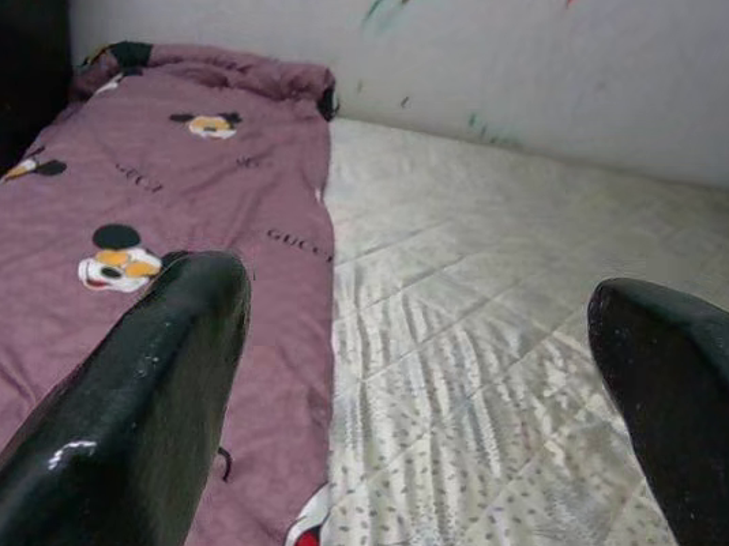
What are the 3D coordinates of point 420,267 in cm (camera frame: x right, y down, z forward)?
(8.7, -1.0, 86.2)

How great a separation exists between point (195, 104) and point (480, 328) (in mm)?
767

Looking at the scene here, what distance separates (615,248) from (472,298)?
0.43 metres

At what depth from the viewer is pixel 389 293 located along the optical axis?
78.8 centimetres

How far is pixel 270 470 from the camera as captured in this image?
1.555 feet

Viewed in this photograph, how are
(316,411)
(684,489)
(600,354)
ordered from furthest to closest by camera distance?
(316,411) → (600,354) → (684,489)

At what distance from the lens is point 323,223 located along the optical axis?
34.24 inches

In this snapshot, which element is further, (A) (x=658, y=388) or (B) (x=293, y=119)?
(B) (x=293, y=119)

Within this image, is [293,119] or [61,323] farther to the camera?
[293,119]

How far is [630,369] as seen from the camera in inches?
3.45

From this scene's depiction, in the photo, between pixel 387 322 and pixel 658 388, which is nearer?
pixel 658 388

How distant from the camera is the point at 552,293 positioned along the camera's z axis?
87.9cm

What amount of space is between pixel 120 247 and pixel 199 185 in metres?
0.20

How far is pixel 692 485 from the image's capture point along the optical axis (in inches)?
2.87

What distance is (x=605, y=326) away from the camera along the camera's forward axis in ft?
0.31

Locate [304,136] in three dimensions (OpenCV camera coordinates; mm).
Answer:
(-124, -283, 1143)

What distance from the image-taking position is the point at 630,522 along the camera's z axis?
1.772 ft

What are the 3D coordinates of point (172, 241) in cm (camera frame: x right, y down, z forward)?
(-25.8, -4.3, 75.3)

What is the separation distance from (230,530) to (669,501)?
1.314 feet

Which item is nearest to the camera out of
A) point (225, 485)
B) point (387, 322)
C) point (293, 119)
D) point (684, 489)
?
point (684, 489)

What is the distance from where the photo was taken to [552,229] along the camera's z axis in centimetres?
108.7

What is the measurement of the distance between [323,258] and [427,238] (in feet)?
0.74

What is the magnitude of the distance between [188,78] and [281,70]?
0.20 meters
